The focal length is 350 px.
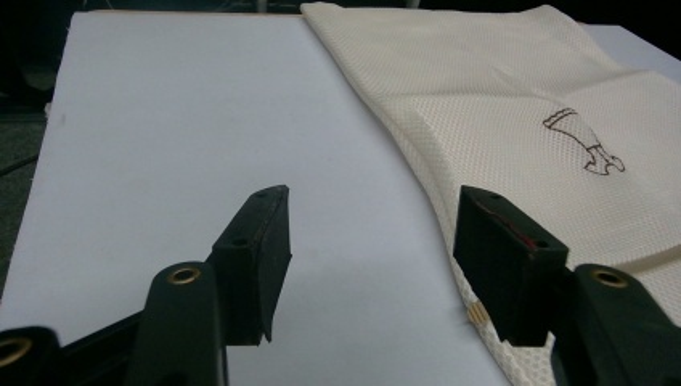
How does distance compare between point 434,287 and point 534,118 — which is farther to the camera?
point 534,118

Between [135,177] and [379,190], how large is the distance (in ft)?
0.518

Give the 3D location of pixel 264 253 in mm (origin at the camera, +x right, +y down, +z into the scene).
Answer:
(-16, 13, 75)

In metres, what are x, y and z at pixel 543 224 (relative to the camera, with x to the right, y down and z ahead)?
(0.142, 0.022, 0.242)

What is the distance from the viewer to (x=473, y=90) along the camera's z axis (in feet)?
1.162

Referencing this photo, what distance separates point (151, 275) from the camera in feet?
0.584

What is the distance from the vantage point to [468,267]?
0.095 m

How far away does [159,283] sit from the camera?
63mm

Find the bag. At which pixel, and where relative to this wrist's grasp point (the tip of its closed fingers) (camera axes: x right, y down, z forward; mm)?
(514, 145), offset (139, -48, 183)

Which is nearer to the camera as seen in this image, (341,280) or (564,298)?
(564,298)

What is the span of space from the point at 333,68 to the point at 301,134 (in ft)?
0.351

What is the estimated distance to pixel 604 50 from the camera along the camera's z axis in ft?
1.647

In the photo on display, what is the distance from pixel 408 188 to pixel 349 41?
0.205m

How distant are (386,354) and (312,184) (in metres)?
0.116

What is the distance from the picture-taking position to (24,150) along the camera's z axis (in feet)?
2.958

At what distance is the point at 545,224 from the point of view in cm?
24.2

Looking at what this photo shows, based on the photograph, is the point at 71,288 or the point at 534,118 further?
the point at 534,118

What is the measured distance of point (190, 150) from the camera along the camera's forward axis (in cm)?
23.8
